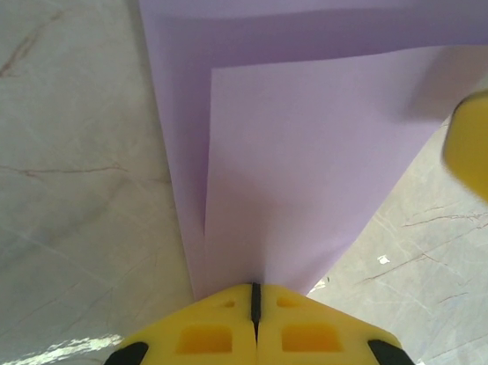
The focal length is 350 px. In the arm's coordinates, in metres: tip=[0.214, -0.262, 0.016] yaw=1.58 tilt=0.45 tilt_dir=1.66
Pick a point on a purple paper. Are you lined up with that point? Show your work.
Purple paper: at (323, 69)
Where the gripper would land: (252, 299)
Error right in the image ≈ 0.017 m
Error up in the image ≈ 0.060 m
Image right, in the arm's axes = (cos(yaw), sin(yaw)) = (cos(1.58), sin(1.58)) = (-0.009, 1.000)
Image up, in the arm's axes = (-sin(yaw), cos(yaw)) = (-1.000, -0.009)
Move = error right × image right + error up × image up = 0.017 × (-0.009, 1.000) + 0.060 × (-1.000, -0.009) = (-0.060, 0.016) m
Target = tip + move = (0.214, -0.262) + (-0.060, 0.016) = (0.154, -0.246) m
Length of the move = √((-0.060)² + 0.016²) = 0.062 m
Lined up (within 0.02 m)? 0.062 ≥ 0.02, so no
